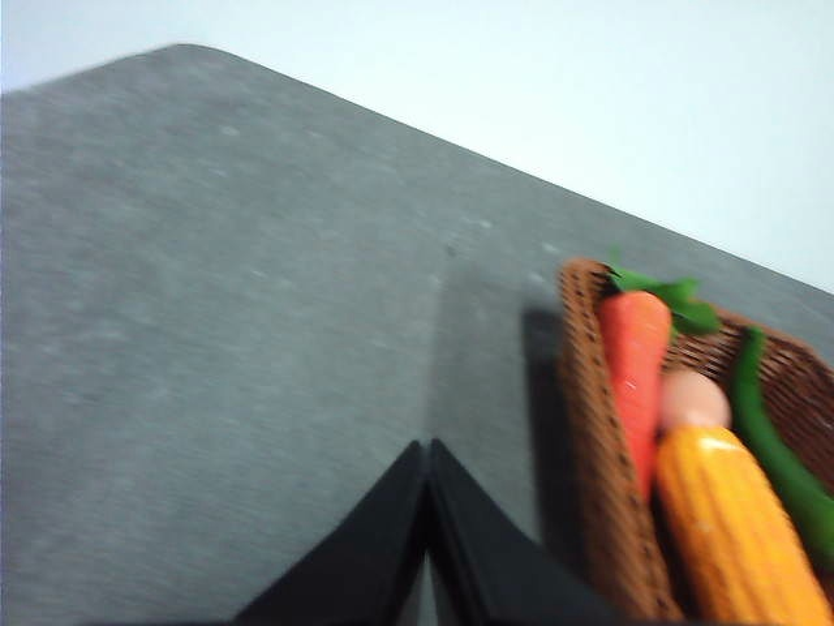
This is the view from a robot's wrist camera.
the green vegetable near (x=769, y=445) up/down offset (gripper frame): 4.8 inches down
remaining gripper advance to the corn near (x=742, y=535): 3.7 inches
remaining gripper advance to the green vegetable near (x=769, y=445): 7.6 inches
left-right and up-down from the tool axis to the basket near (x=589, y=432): 2.8 inches to the right / 2.7 inches down
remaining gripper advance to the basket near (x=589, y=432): 4.8 inches
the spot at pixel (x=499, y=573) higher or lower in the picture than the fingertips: Lower
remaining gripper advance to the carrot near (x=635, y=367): 7.6 inches
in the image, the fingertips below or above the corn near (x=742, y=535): Above
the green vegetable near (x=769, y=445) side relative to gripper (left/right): Right
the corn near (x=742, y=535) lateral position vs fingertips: 5.1 inches to the right
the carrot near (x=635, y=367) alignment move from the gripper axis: 4.5 inches to the right / 2.8 inches down
